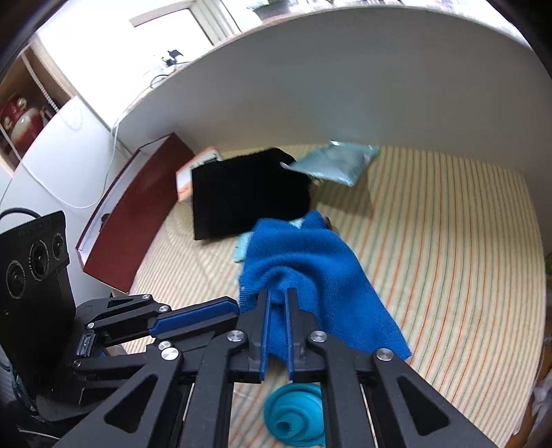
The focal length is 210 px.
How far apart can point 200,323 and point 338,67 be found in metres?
0.26

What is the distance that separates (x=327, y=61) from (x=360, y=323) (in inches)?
10.00

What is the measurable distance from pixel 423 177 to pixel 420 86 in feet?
0.34

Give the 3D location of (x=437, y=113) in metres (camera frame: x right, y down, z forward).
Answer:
(0.179, -0.141, 0.154)

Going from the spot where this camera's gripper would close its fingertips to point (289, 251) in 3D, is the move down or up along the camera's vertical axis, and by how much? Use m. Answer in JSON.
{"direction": "up", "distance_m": 0.028}

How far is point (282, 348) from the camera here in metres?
0.13

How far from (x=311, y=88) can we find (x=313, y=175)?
122mm

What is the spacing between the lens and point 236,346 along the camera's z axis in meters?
0.07

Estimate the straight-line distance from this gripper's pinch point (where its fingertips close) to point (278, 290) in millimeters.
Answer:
14

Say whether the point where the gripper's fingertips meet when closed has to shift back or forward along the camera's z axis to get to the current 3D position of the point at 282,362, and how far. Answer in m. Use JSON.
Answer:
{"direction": "forward", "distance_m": 0.032}

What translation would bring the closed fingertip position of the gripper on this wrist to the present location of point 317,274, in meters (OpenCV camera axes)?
(0.027, -0.012, 0.015)

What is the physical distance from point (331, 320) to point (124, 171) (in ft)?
1.77

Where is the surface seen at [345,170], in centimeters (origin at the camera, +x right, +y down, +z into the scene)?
(6.8, -6.8, 19.6)

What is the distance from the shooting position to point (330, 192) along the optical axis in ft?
0.77

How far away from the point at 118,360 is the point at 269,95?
30.8cm

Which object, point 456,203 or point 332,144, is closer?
point 456,203

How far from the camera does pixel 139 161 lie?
43.4 cm

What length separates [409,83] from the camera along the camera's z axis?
0.475 ft

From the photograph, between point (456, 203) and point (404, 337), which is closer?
point (404, 337)

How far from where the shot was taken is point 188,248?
0.28m

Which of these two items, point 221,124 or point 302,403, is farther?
point 221,124

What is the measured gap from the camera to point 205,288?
235 mm

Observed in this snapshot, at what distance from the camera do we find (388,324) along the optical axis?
128 millimetres

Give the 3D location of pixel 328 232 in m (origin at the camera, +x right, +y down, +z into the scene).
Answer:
(0.040, -0.005, 0.159)

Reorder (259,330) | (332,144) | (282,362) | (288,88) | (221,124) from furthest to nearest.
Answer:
(221,124) → (332,144) → (288,88) → (282,362) → (259,330)

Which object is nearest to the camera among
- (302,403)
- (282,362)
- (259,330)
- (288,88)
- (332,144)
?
(259,330)

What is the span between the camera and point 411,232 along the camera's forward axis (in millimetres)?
172
